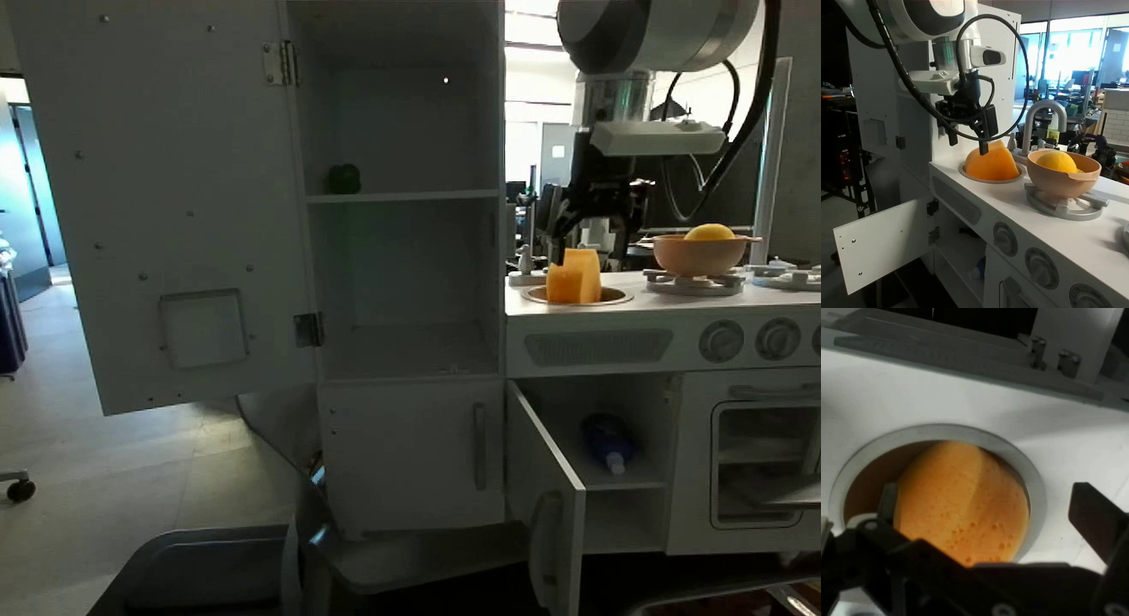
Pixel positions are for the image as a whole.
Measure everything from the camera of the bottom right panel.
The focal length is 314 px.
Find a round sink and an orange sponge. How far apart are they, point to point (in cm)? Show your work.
Round sink: at (940, 431), depth ≈ 21.0 cm
Orange sponge: at (963, 500), depth ≈ 20.7 cm
Offset in the image plane ≈ 4.9 cm
Depth offset = 21.0 - 20.7 = 0.3 cm
Total distance = sqrt(offset in the image plane^2 + depth offset^2) = sqrt(4.9^2 + 0.3^2) = 4.9 cm
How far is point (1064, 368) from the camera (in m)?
0.33
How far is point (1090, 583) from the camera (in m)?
0.09
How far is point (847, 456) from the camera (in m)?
0.22
